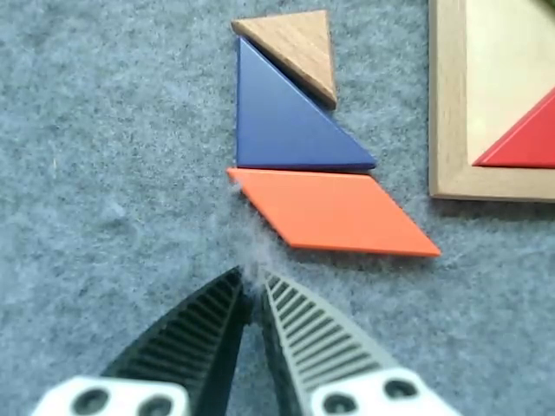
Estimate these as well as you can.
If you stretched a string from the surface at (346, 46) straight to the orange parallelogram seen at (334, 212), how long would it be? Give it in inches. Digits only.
2.5
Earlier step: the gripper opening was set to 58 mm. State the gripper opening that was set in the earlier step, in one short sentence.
The gripper opening was set to 58 mm.
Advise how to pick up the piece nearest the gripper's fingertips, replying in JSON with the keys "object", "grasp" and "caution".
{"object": "orange parallelogram", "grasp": "close the fingers gently on its two long parallel edges", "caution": "it lies flat and right beside the blue triangle, so slide it clear first to make room for a finger"}
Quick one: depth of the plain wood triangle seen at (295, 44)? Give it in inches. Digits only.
5.2
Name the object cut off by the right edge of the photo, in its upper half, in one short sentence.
It is a shallow wooden tray with a red piece inside it.
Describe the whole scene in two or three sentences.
Three flat shapes, a plain wood triangle, a blue triangle and an orange parallelogram, lie close together on a blue-grey felt-like surface. Part of a wooden tray holding a red piece shows at the upper right. Two dark, ribbed gripper fingers with white mounts reach in from the bottom.
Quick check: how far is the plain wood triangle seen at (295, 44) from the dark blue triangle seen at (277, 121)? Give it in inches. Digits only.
1.1
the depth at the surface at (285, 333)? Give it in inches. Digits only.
3.8
